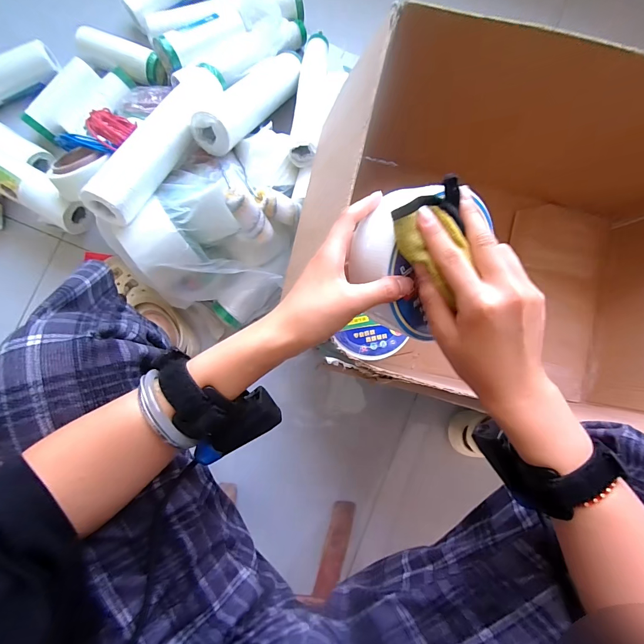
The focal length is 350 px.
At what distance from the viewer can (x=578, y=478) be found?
0.758 feet

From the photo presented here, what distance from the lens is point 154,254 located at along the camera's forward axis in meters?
0.536

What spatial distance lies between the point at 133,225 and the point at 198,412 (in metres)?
0.407

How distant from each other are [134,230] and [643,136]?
851 millimetres

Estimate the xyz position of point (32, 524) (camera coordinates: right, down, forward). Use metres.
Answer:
(-0.166, 0.116, 0.200)

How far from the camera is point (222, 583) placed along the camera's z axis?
335 millimetres

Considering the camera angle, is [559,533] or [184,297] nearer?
[559,533]

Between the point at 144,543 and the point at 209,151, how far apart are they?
56.0 centimetres

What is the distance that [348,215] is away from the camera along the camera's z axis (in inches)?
10.71

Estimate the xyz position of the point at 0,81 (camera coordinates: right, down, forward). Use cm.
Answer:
(-68.6, -51.2, 74.4)

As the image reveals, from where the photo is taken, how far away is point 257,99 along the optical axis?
0.643 metres

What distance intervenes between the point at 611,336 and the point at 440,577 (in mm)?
595

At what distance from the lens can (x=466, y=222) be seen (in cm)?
24.5

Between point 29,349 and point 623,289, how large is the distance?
897 mm

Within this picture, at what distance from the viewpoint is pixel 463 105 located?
692 mm

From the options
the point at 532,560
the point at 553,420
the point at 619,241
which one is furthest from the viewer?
the point at 619,241

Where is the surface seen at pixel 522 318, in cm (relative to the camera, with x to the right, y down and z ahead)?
(13.1, -0.3, 22.9)

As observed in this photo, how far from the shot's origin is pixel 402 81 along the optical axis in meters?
0.678

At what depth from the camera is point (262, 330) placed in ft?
0.811

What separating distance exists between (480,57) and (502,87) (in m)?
0.068

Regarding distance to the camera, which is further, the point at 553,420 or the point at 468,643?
the point at 468,643

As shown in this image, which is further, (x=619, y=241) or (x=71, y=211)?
(x=619, y=241)

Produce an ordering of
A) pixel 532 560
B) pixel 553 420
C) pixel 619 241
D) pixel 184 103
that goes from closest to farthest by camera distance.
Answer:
1. pixel 553 420
2. pixel 532 560
3. pixel 184 103
4. pixel 619 241
